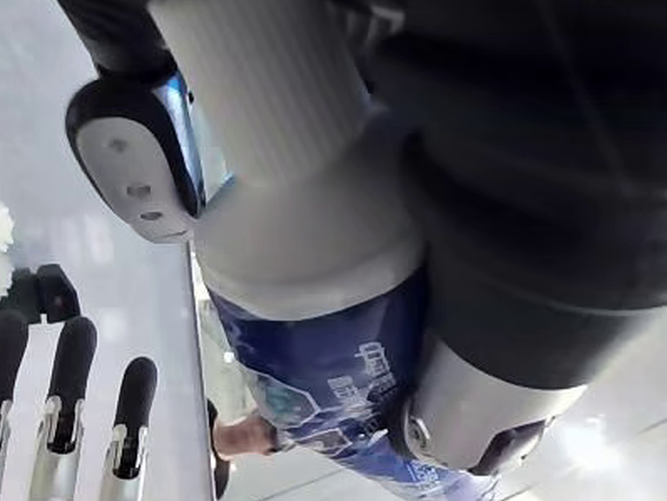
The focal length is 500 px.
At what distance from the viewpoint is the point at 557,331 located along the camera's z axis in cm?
6.2

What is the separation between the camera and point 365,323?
7.9 cm

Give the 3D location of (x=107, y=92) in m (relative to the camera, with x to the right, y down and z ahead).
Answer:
(-0.039, -0.027, 0.093)

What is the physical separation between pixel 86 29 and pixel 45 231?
17.44 inches

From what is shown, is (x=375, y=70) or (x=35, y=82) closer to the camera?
(x=375, y=70)

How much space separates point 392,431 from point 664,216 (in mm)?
70

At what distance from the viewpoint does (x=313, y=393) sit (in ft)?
0.296

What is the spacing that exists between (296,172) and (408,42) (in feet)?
0.085

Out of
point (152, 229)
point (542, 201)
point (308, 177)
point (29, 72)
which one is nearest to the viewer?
point (542, 201)

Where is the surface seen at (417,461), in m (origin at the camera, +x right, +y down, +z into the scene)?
(0.018, 0.047, 0.107)

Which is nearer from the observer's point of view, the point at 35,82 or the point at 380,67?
the point at 380,67

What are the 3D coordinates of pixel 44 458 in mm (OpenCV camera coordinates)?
(-104, 76, 185)

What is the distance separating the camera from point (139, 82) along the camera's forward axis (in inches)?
3.63

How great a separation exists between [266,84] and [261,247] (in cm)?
2.4

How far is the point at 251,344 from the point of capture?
0.085 meters

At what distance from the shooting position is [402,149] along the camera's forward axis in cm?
6.8

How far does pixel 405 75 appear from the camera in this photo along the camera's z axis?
57 mm

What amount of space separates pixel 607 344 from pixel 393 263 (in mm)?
30

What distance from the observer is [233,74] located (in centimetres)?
6.7

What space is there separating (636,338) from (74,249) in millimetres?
503

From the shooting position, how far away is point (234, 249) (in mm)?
80

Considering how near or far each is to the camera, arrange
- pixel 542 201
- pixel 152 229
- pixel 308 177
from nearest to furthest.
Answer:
1. pixel 542 201
2. pixel 308 177
3. pixel 152 229

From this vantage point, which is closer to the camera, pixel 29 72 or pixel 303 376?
pixel 303 376
